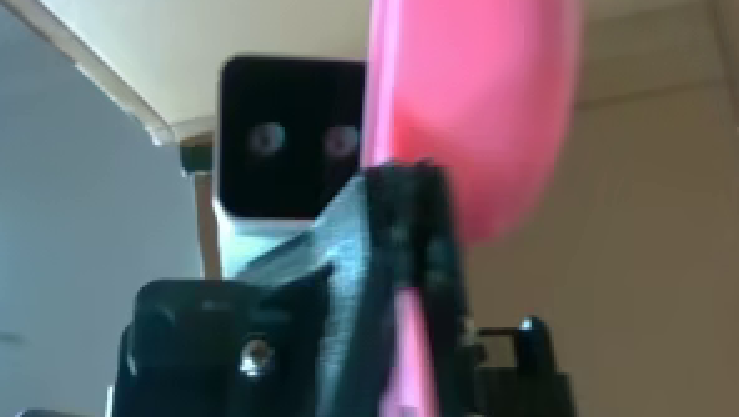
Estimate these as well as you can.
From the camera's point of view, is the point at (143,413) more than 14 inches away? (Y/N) N
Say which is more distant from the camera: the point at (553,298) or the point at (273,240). the point at (553,298)
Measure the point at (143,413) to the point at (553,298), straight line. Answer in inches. 34.8 inches
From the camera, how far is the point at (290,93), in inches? 7.9 inches
